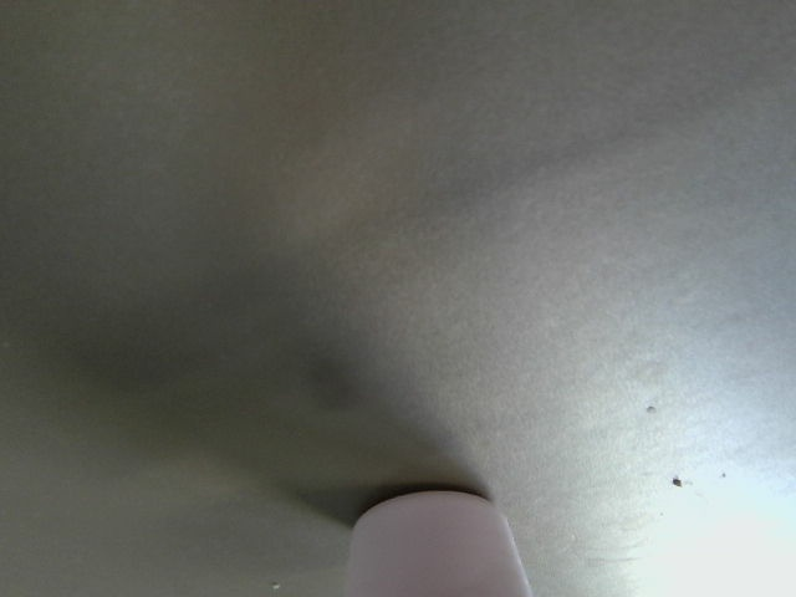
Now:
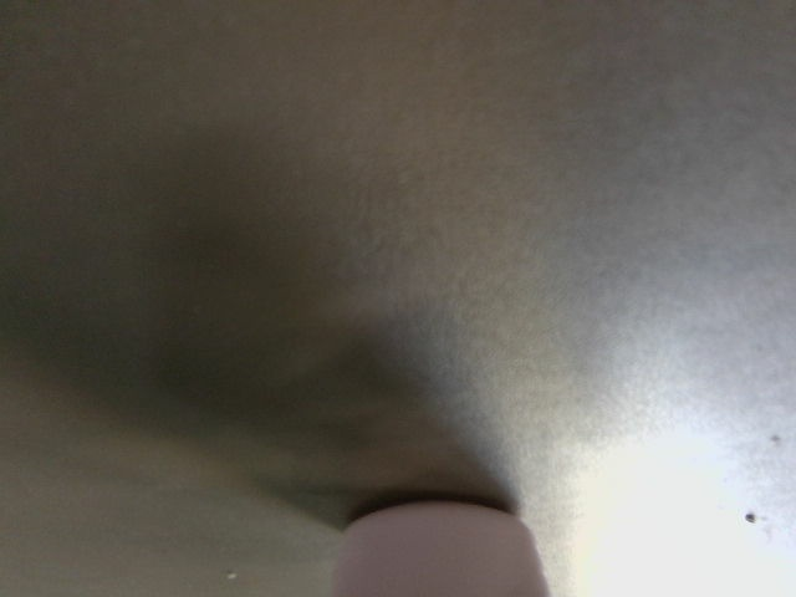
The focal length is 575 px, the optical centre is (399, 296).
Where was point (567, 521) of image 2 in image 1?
[530, 501]
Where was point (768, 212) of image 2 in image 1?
[548, 257]
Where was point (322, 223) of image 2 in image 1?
[292, 295]
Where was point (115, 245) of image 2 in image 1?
[174, 322]
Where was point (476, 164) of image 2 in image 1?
[369, 253]
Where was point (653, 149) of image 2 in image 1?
[464, 234]
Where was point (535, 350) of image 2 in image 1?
[447, 359]
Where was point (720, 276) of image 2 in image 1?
[542, 298]
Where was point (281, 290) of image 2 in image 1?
[275, 338]
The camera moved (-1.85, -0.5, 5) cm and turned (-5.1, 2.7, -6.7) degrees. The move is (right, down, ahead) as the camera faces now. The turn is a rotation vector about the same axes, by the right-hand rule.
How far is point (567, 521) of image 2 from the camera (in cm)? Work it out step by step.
Same point in image 1: (530, 501)
Lens distortion: small
Without the rotation = (530, 501) rotated by (5.1, -2.7, 6.7) degrees = (478, 455)
Parallax in x = 478 - 567 = -89 px
Pixels from centre = 478 - 399 = 79 px
Depth = (focal length × move right - pixels from centre × move ahead) / parallax = (575 × (-1.85) - 79 × 5) / (-89) = (-1063.75 - 395) / (-89) = -1458.75 / (-89) = 16.4 cm
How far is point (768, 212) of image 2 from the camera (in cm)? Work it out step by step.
Same point in image 1: (548, 257)
Lens distortion: small
Without the rotation = (548, 257) rotated by (5.1, -2.7, 6.7) degrees = (527, 222)
Parallax in x = 527 - 768 = -241 px
Pixels from centre = 527 - 399 = 128 px
Depth = (focal length × move right - pixels from centre × move ahead) / parallax = (575 × (-1.85) - 128 × 5) / (-241) = (-1063.75 - 640) / (-241) = -1703.75 / (-241) = 7.1 cm
